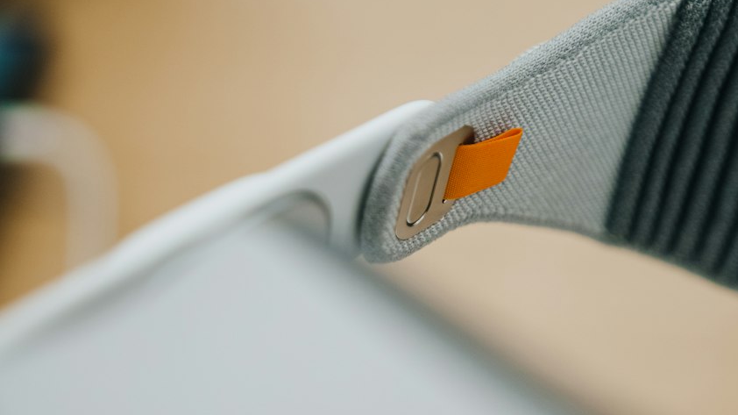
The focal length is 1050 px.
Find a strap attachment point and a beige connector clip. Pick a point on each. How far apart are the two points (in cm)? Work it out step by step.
Strap attachment point: pixel (452, 176), depth ≈ 15.0 cm
Beige connector clip: pixel (429, 185), depth ≈ 14.9 cm
Difference in the image plane ≈ 0.4 cm
Depth difference = 15.0 − 14.9 = 0.1 cm
Distance = √(difference in the image plane² + depth difference²) = √(0.4² + 0.1²) = 0.4 cm
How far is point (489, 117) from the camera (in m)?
0.144
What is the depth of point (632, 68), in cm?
14.7
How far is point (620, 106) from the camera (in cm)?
15.3
